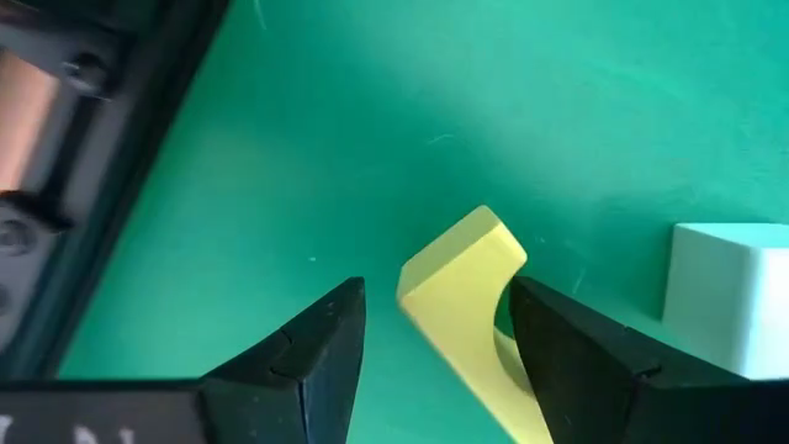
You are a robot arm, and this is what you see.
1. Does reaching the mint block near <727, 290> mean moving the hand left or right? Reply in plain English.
Confirmed: right.
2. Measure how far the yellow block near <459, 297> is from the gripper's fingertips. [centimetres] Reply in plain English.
Close to 2.7 cm.
